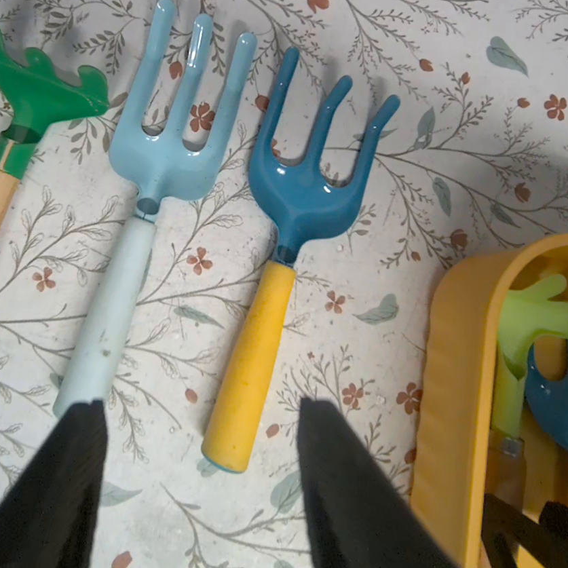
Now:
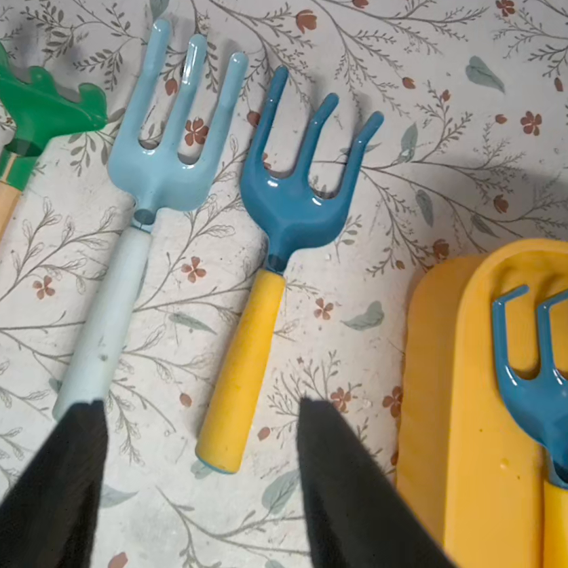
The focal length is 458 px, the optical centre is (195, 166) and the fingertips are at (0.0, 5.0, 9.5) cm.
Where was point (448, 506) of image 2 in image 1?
[471, 509]
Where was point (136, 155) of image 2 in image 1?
[139, 141]
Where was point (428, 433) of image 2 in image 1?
[452, 431]
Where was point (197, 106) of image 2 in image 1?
[203, 90]
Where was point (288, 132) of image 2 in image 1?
[298, 117]
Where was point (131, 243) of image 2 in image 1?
[134, 233]
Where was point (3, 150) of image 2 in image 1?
[0, 136]
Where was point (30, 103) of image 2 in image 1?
[28, 87]
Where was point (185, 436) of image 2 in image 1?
[191, 433]
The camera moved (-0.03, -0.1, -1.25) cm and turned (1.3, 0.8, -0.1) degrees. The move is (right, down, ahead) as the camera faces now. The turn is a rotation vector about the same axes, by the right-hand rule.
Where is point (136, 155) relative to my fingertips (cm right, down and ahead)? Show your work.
In image 1: (139, 141)
Lens distortion: small
With the camera's turn undone = (139, 141) rotated by (-1.3, -0.8, 0.1) degrees = (133, 151)
Parallax in y = 151 − 155 = -4 px, too small to triangulate
Depth ≈ 27.2 cm
Right of the camera = (x − centre x) × depth / focal length = (136 − 195) × 27.2 / 458 = -3.5 cm
Down from the camera = (y − centre y) × depth / focal length = (155 − 166) × 27.2 / 458 = -0.7 cm
From the fingertips = (right, down, depth) − fingertips = (-3.5, -0.7, 27.2) − (0.0, 5.0, 9.5) = (-3.5, -5.7, 17.7) cm
Between the fingers? no
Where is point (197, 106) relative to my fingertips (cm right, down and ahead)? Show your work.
In image 1: (203, 90)
Lens distortion: small
With the camera's turn undone = (203, 90) rotated by (-1.3, -0.8, 0.1) degrees = (197, 101)
Parallax in y = 101 − 106 = -5 px, too small to triangulate
Depth ≈ 28.8 cm
Right of the camera ≈ 0.1 cm
Down from the camera ≈ -3.5 cm
From the fingertips = (right, down, depth) − fingertips = (0.1, -3.5, 28.8) − (0.0, 5.0, 9.5) = (0.1, -8.5, 19.3) cm
Between the fingers? no
